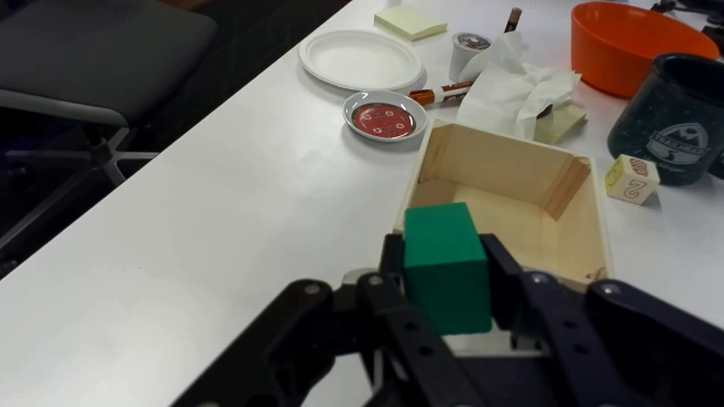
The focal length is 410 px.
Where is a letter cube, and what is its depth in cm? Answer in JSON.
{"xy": [630, 180], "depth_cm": 37.0}
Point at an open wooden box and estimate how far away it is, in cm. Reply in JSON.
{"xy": [497, 156], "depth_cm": 34.5}
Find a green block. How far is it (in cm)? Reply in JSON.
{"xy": [447, 266], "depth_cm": 14.3}
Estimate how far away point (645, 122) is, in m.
0.393
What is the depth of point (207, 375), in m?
0.087
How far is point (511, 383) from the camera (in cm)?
8.7
